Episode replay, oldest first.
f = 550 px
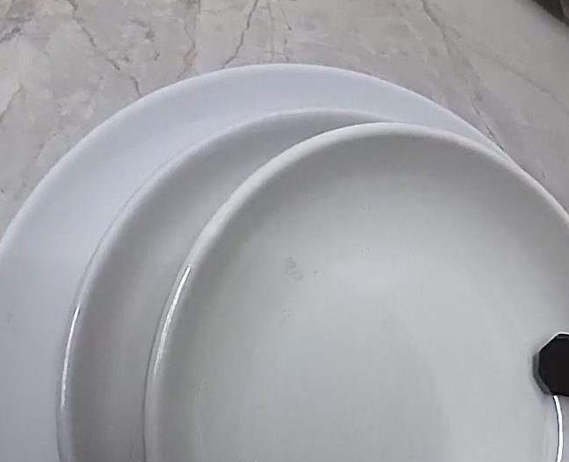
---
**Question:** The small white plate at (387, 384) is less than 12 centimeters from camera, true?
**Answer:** no

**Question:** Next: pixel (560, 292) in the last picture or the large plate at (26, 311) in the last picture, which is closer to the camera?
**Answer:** That would be the large plate at (26, 311) in the last picture.

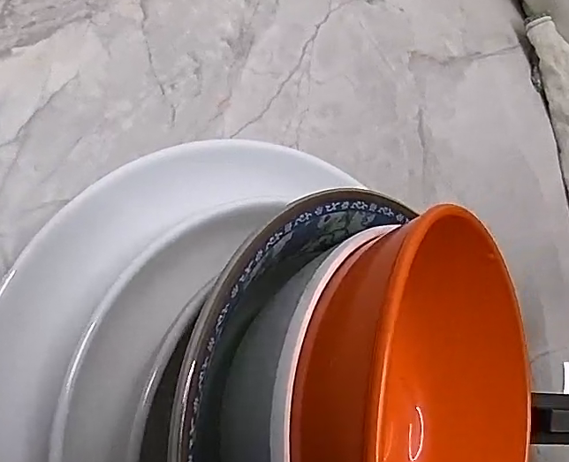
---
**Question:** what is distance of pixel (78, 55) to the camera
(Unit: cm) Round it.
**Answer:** About 18 centimeters from the camera.

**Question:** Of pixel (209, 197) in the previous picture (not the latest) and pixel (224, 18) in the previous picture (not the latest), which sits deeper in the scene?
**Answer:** Looks like pixel (224, 18) in the previous picture (not the latest).

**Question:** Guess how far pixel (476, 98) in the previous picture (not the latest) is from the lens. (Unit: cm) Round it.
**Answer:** Depth: 24 centimeters.

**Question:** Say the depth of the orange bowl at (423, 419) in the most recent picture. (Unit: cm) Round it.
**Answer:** I'd estimate 17 centimeters.

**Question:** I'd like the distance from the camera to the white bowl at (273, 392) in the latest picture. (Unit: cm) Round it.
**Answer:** About 11 centimeters from the camera.

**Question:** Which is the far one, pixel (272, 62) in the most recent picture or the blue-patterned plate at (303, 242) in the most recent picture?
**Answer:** That would be pixel (272, 62) in the most recent picture.

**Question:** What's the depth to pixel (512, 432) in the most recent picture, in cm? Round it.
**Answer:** Looks like 17 centimeters.

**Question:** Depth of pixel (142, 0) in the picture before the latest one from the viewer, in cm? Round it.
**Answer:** It's 20 centimeters away.

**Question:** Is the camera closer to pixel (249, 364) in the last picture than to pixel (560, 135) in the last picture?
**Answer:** yes

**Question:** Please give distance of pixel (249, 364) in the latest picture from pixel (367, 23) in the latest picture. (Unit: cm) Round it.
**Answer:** Straight line: 25 centimeters.

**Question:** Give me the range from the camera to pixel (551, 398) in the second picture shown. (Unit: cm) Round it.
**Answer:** Maybe 18 centimeters.

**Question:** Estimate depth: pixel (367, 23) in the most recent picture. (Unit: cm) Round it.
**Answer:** Approximately 31 centimeters.

